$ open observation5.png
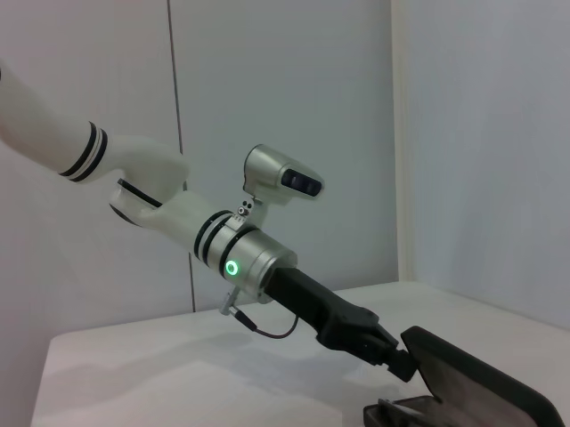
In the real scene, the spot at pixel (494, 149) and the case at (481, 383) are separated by 479 mm, point to point.
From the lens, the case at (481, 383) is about 371 mm away.
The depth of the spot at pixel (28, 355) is 761 mm.
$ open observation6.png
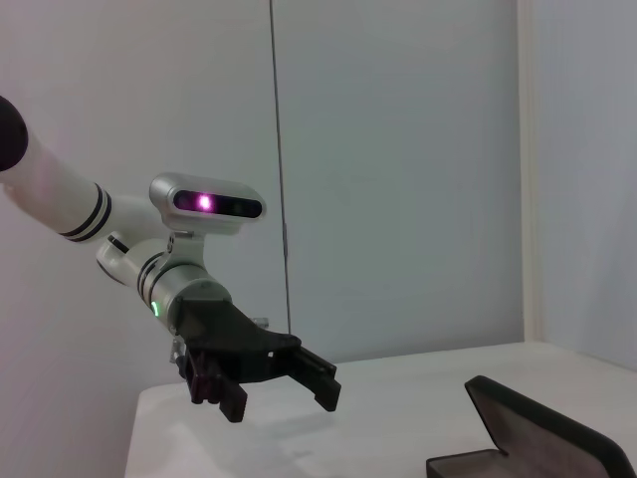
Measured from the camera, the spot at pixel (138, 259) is 535 mm away.
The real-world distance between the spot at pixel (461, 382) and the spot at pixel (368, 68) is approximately 447 mm.
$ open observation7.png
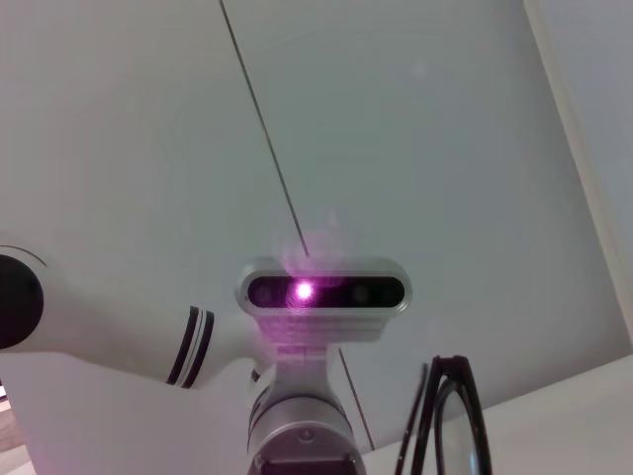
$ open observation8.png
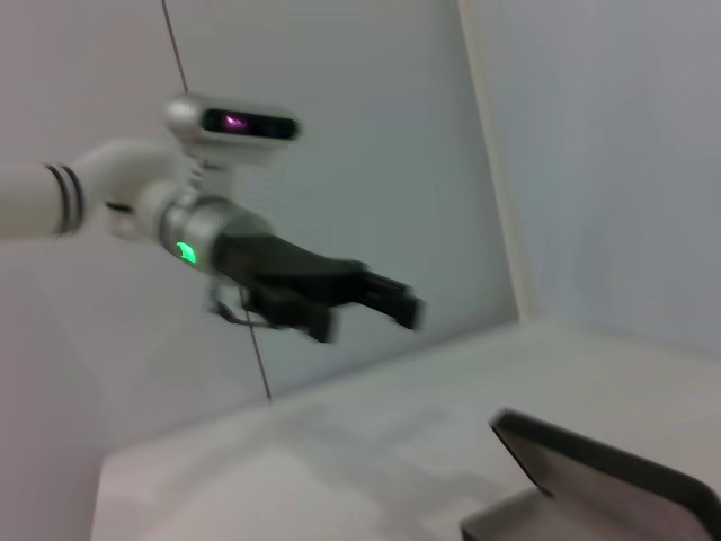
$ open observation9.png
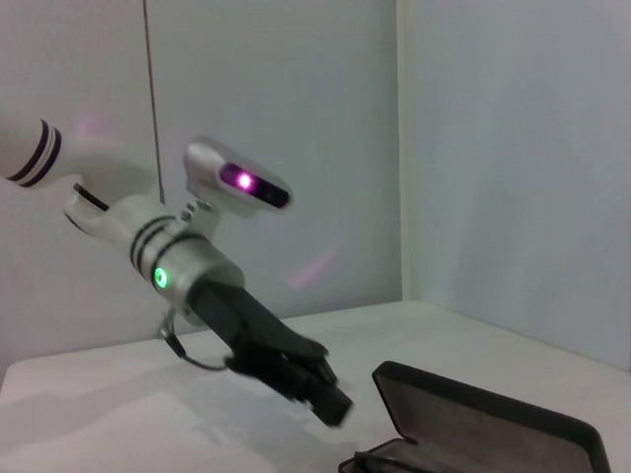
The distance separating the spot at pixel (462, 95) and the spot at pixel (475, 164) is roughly 99 mm.
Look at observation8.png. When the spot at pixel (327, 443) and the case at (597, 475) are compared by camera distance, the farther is the spot at pixel (327, 443).
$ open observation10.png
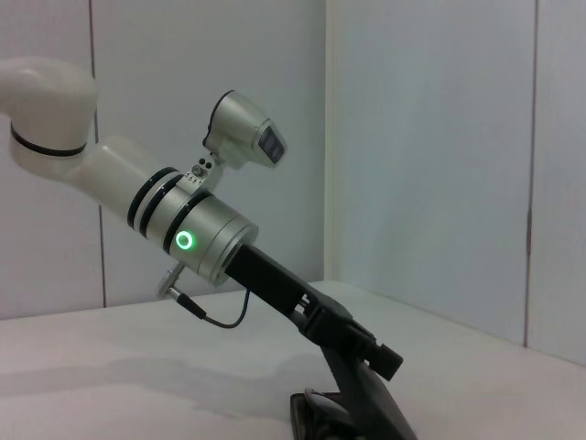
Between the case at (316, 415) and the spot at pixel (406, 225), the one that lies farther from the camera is the spot at pixel (406, 225).
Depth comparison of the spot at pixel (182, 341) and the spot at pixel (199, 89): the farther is the spot at pixel (199, 89).
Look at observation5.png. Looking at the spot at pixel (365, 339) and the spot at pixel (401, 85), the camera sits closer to the spot at pixel (365, 339).
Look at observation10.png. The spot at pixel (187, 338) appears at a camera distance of 691 mm.
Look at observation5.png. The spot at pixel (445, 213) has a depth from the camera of 884 mm.
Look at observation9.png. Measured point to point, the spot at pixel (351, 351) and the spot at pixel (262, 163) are 303 mm apart.
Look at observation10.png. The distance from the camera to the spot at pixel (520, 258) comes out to 668 mm.
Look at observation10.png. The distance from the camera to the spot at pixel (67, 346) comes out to 659 mm.
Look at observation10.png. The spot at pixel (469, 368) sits 612 mm from the camera.
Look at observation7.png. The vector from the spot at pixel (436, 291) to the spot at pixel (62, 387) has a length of 476 mm.
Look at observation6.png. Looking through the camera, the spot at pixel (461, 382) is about 771 mm away.
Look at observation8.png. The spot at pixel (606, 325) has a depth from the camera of 868 mm.
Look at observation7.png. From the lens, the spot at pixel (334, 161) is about 761 mm away.
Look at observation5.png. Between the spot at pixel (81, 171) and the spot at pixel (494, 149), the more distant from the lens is the spot at pixel (494, 149).
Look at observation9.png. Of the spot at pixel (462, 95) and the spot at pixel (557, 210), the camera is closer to the spot at pixel (557, 210).
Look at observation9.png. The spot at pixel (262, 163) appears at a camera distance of 869 mm.
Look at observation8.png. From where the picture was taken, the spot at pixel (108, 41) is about 760 mm away.
